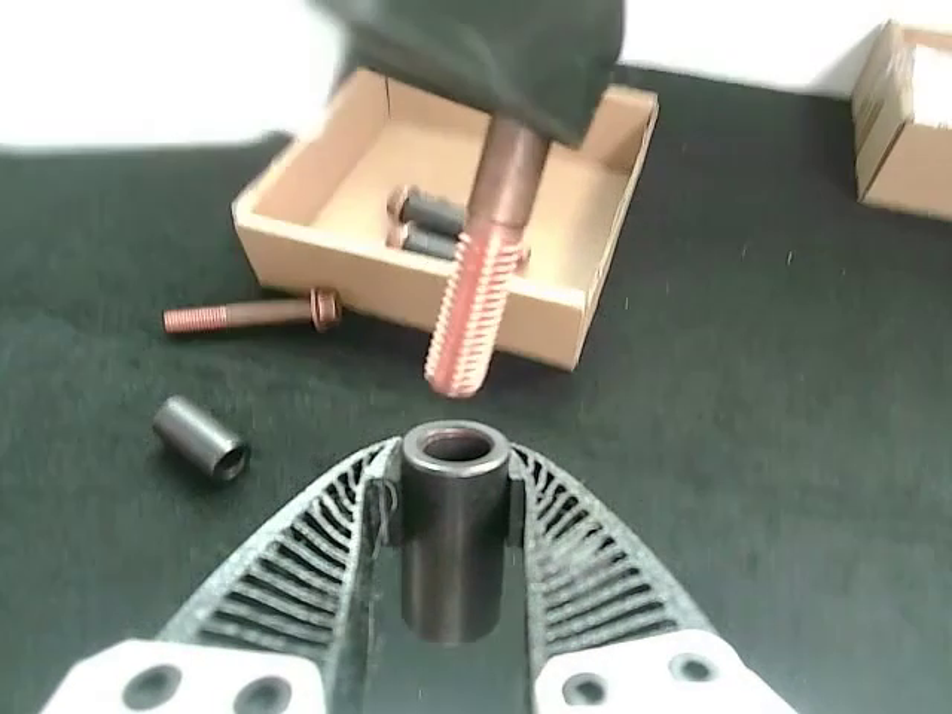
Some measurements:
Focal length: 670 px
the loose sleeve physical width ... 1.9 cm
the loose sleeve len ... 3.9 cm
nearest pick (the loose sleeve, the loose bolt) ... the loose sleeve
